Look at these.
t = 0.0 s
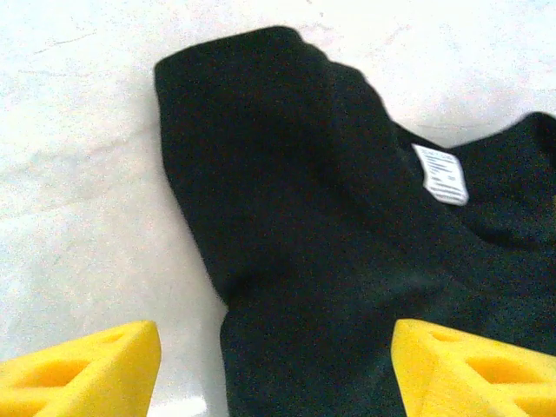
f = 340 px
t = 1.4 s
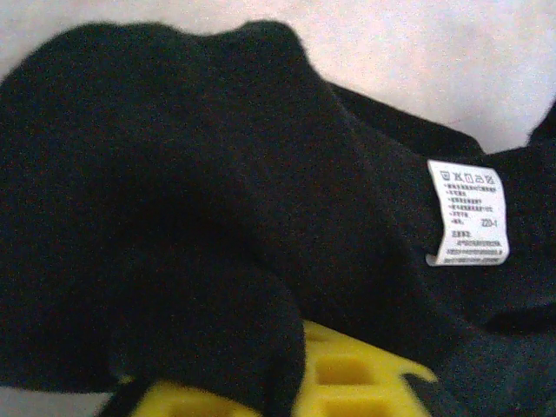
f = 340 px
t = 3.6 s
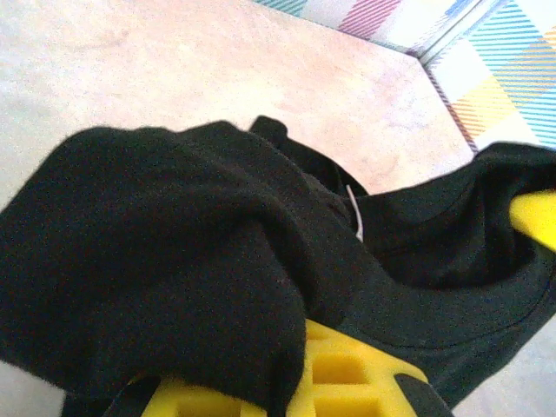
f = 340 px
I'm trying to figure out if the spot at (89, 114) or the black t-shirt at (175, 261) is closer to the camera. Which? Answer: The black t-shirt at (175, 261).
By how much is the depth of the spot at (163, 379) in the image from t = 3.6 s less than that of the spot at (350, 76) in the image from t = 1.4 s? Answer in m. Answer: 0.043 meters.
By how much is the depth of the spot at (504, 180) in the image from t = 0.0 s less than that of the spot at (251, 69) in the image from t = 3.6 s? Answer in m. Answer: 0.198 meters.
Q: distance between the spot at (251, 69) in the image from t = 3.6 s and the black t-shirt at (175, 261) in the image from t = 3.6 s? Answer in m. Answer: 0.359 meters.
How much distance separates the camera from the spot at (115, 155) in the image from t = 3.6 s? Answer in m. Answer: 0.074 meters.
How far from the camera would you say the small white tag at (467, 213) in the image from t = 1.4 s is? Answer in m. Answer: 0.084 meters.
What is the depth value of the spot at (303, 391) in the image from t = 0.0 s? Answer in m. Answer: 0.130 meters.
